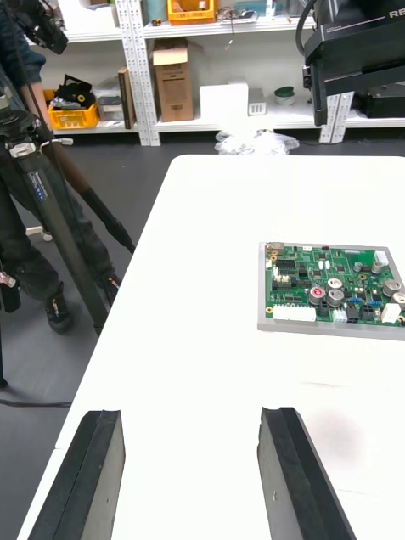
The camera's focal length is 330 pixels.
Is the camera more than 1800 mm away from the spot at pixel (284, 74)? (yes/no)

yes

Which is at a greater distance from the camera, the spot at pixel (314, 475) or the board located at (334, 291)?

the board located at (334, 291)

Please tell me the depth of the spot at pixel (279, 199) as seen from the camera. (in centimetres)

87.8 cm

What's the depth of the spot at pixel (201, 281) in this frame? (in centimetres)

68.0 cm

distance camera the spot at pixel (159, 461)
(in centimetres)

44.6 cm

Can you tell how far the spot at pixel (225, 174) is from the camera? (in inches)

39.0 in

